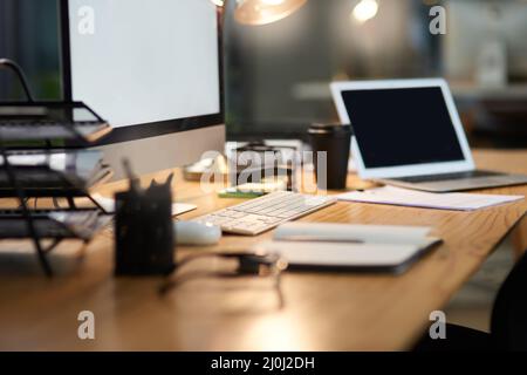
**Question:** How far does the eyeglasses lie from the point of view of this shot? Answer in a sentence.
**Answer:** The depth is 1.35 metres.

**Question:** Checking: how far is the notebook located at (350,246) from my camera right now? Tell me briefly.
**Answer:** Roughly 1.43 metres.

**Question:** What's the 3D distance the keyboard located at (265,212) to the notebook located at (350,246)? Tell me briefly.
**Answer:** Straight line: 0.26 metres.

